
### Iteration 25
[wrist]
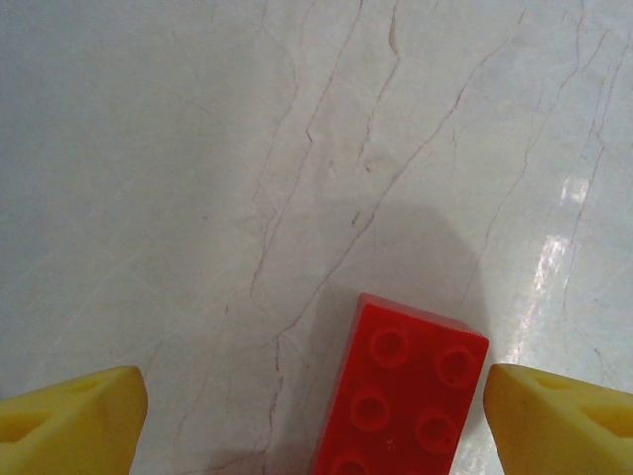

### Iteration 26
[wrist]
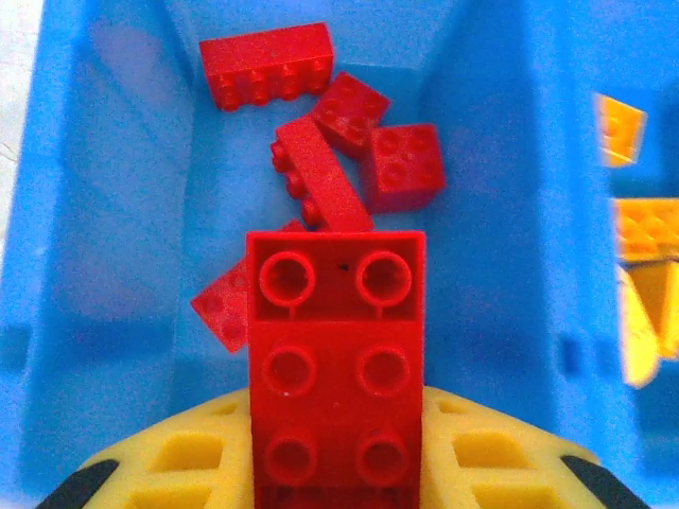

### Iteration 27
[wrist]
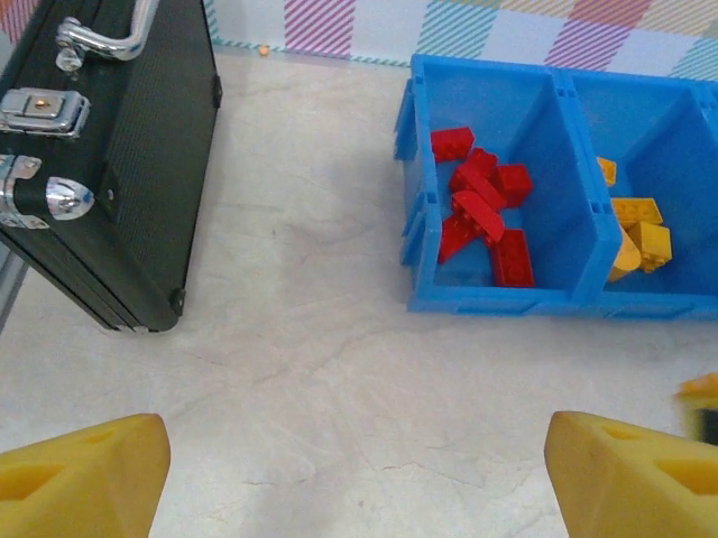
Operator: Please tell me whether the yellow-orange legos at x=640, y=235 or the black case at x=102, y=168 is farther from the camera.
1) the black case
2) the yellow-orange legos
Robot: 2
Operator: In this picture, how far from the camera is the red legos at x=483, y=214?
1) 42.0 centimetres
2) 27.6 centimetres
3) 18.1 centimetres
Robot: 1
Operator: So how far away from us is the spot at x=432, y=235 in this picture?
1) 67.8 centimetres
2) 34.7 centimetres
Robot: 2
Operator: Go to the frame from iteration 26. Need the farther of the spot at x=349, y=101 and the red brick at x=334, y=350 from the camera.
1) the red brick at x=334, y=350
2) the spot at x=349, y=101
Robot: 2
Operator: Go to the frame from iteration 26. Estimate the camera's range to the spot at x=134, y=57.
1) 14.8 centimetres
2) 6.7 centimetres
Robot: 1
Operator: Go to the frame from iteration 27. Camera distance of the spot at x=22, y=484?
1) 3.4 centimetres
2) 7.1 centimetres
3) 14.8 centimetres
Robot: 2
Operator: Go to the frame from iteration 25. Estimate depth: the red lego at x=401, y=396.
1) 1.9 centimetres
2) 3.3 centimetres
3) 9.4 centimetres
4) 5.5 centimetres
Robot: 3
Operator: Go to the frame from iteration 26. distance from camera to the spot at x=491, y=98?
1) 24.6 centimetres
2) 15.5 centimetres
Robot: 2
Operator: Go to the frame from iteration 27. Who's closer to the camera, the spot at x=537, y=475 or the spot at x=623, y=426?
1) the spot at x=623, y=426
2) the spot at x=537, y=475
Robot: 1
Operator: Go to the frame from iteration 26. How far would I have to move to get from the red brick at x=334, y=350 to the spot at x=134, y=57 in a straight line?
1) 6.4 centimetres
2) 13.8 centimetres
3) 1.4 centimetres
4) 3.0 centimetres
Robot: 2
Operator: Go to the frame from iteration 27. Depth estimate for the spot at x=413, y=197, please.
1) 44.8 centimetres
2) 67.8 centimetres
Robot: 1
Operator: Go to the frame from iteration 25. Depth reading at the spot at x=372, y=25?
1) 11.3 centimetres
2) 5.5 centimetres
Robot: 1
